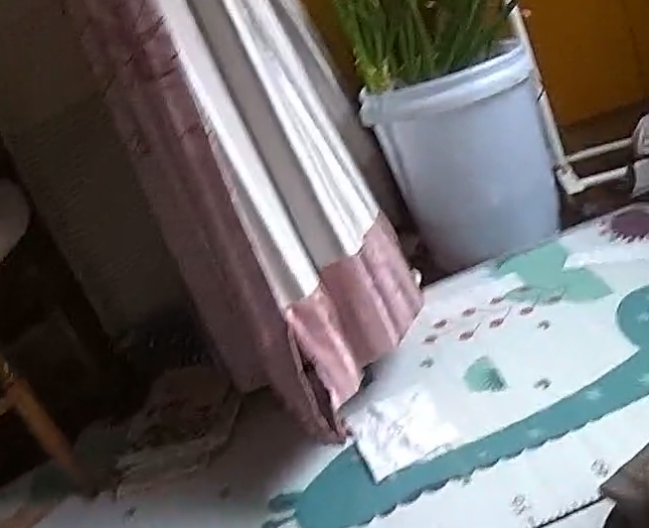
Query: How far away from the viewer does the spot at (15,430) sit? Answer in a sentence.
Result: The picture puts the spot at (15,430) at a depth of 5 feet.
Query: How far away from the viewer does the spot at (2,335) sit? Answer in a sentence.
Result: The picture puts the spot at (2,335) at a depth of 4 feet.
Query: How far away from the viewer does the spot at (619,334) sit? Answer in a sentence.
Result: The picture puts the spot at (619,334) at a depth of 3 feet.
